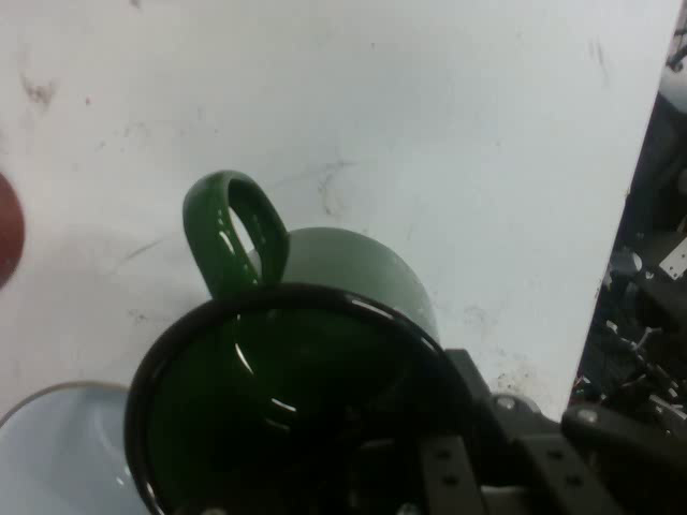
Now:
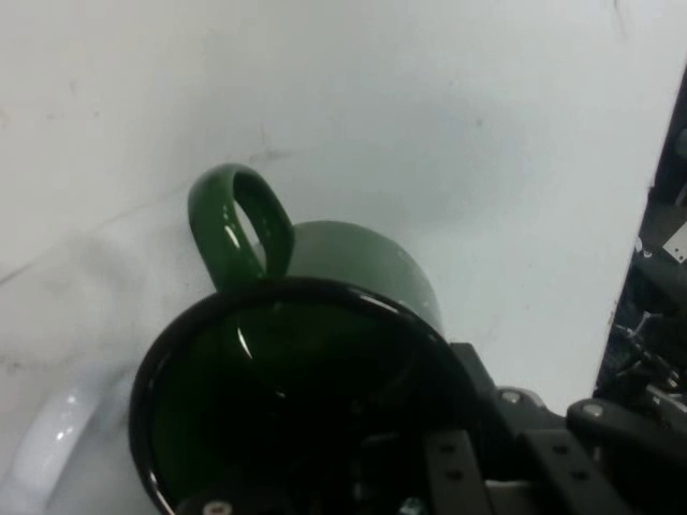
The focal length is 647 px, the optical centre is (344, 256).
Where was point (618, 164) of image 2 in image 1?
[605, 177]
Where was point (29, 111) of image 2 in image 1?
[165, 127]
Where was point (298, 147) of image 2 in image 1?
[363, 158]
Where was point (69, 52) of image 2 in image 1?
[197, 85]
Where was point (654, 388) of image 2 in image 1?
[657, 398]
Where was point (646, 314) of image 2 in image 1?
[648, 329]
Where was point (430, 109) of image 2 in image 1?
[463, 133]
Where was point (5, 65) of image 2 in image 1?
[150, 93]
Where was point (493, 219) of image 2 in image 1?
[509, 216]
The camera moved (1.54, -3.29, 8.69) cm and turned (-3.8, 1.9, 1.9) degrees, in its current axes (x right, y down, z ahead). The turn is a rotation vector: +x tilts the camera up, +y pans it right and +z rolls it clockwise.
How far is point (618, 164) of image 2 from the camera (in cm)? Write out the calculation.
Match in image 1: (605, 177)
Lens distortion: small
With the camera's turn undone = (605, 177) rotated by (3.8, -1.9, -1.9) degrees = (580, 126)
Disparity in x = 580 - 618 = -38 px
Pixels from centre = 580 - 344 = 236 px
Depth = (focal length × move right - pixels from centre × move ahead) / disparity = (647 × 1.54 - 236 × 8.69) / (-38) = (996.38 - 2050.84) / (-38) = -1054.46 / (-38) = 27.7 cm
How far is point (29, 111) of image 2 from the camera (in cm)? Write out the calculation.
Match in image 1: (165, 127)
Lens distortion: small
With the camera's turn undone = (165, 127) rotated by (3.8, -1.9, -1.9) degrees = (134, 87)
Disparity in x = 134 - 29 = 105 px
Pixels from centre = 134 - 344 = -210 px
Depth = (focal length × move right - pixels from centre × move ahead) / disparity = (647 × 1.54 - (-210) × 8.69) / 105 = (996.38 - (-1824.9)) / 105 = 2821.28 / 105 = 26.9 cm
